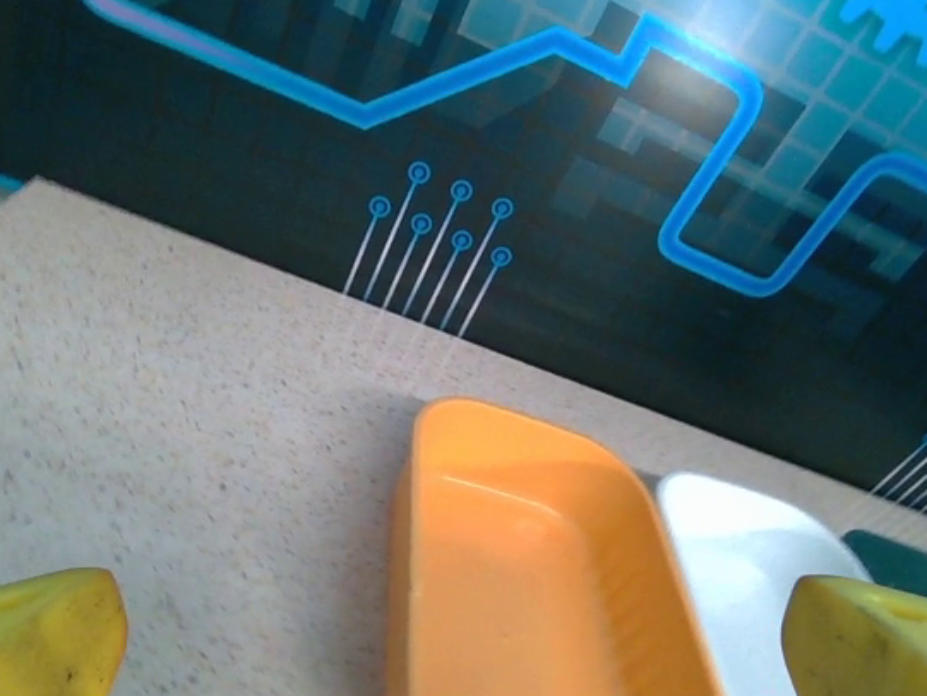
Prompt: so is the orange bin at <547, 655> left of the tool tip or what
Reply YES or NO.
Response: NO

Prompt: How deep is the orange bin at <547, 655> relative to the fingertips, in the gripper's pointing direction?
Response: Around 7.5 in to go.

